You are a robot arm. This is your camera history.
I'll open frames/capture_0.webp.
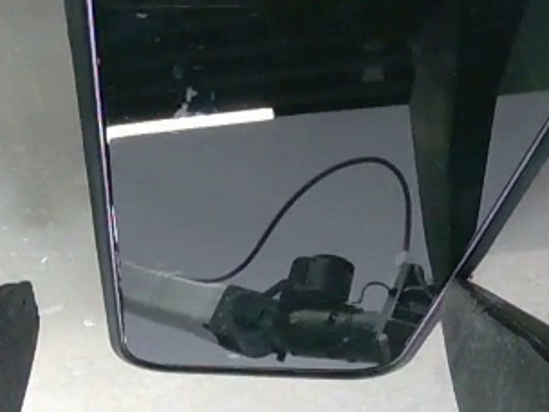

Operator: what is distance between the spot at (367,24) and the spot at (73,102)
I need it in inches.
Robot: Approximately 2.1 in
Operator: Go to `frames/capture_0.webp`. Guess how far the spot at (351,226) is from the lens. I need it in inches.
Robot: Approximately 5.7 in
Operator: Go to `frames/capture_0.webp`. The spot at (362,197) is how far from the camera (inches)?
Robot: Approximately 5.4 in
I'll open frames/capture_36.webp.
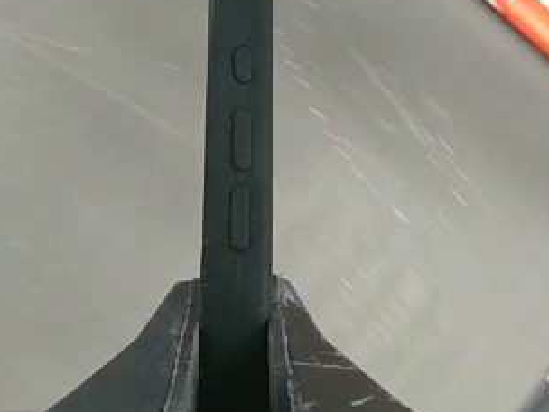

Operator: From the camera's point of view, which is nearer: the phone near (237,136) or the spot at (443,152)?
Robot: The phone near (237,136)
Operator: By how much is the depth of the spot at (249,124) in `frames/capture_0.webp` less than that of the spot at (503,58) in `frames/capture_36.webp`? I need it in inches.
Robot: 14.1 in
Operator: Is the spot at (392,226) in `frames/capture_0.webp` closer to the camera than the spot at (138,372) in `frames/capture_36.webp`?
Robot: Nope
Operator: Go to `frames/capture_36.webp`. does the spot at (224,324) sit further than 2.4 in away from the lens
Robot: Yep
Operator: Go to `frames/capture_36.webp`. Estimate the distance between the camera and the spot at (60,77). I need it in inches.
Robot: Approximately 16.1 in
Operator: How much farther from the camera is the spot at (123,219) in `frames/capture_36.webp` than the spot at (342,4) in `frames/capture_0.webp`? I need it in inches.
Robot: 11.8 in
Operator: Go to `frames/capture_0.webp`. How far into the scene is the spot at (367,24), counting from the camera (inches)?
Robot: Approximately 4.1 in
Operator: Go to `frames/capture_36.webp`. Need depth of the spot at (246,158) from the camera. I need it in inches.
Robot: Approximately 4.7 in
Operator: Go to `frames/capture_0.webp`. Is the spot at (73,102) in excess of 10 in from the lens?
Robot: Nope
